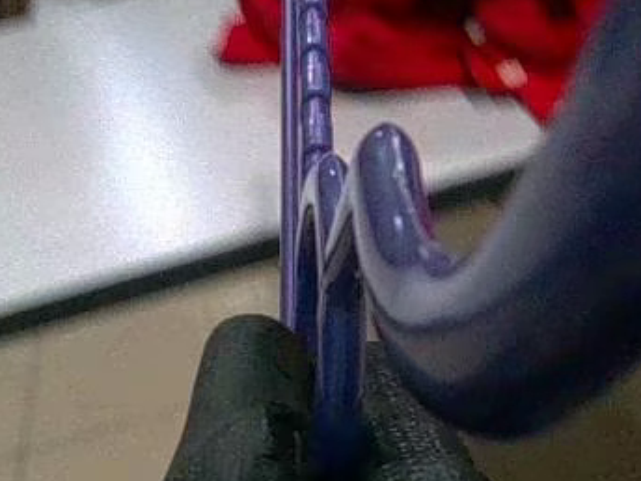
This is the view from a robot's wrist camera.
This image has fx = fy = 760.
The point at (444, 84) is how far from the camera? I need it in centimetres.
37.1 centimetres
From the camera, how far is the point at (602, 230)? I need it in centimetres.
5.3 centimetres
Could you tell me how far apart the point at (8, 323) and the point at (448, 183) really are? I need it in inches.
6.8 inches
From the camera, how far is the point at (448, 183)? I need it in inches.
11.5 inches
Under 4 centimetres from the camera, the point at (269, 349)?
No
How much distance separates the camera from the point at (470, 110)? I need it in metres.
0.339 metres
